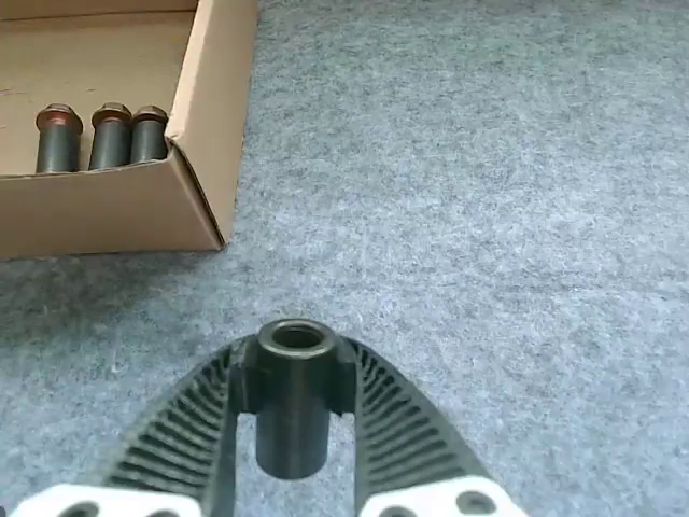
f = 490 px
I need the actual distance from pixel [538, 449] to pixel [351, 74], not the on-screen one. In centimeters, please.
20.6 centimeters
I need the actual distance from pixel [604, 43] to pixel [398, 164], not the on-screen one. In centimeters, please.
14.6 centimeters
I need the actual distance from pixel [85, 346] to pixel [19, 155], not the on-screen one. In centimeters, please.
12.5 centimeters
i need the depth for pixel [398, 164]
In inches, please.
9.3 inches
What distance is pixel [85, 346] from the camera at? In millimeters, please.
195 millimeters
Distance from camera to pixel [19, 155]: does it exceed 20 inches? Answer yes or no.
No
